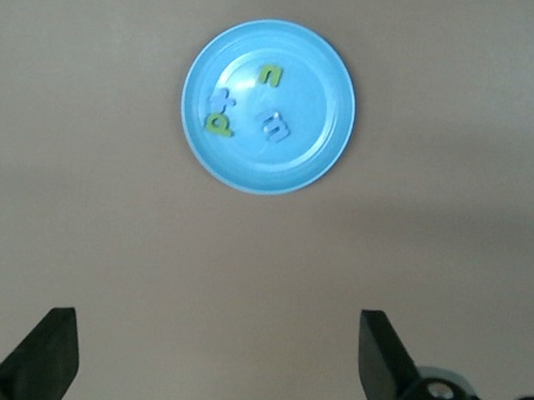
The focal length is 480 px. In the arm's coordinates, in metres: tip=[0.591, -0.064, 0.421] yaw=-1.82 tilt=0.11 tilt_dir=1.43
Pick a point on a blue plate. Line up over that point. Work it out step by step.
Blue plate: at (267, 98)
Where the gripper would land: (279, 173)
Gap right in the picture ≈ -0.014 m
Gap up in the picture ≈ 0.089 m
Picture right, in the arm's axes = (cos(yaw), sin(yaw)) = (cos(-1.82), sin(-1.82)) = (-0.247, -0.969)
Picture up, in the arm's axes = (-sin(yaw), cos(yaw)) = (0.969, -0.247)
Move = gap right * picture right + gap up * picture up = -0.014 * (-0.247, -0.969) + 0.089 * (0.969, -0.247) = (0.090, -0.008) m
New position = tip + move = (0.591, -0.064) + (0.090, -0.008) = (0.681, -0.072) m
Distance to move = sqrt(0.090^2 + (-0.008)^2) = 0.090 m
Lined up before the move (within 0.02 m)? 0.090 >= 0.02, so no
